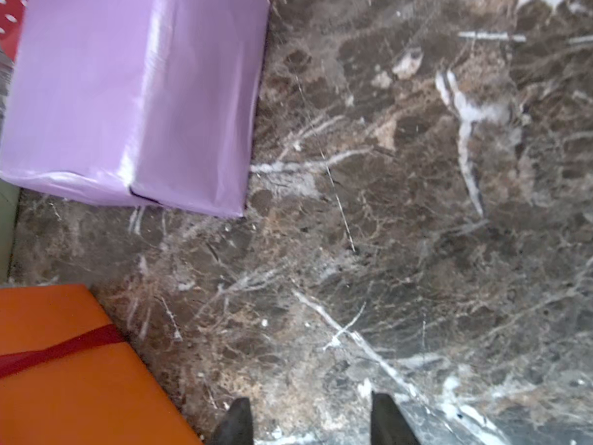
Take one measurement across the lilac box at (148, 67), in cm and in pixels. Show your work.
Physical span ≈ 14.8 cm
Edges: (17, 51), (259, 81)
Apparent span = √((259 - 17)² + (81 - 51)²) = 244 px
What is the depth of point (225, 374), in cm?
21.1
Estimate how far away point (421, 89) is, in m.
0.173
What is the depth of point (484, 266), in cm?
15.3
